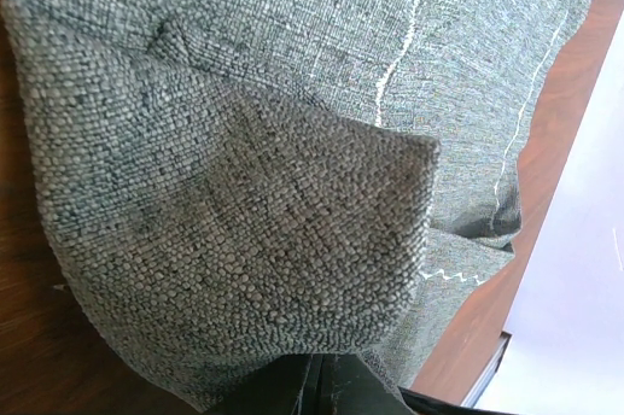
- the grey-green stitched cloth napkin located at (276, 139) left/right from fingers (meters; positive means right): -0.008
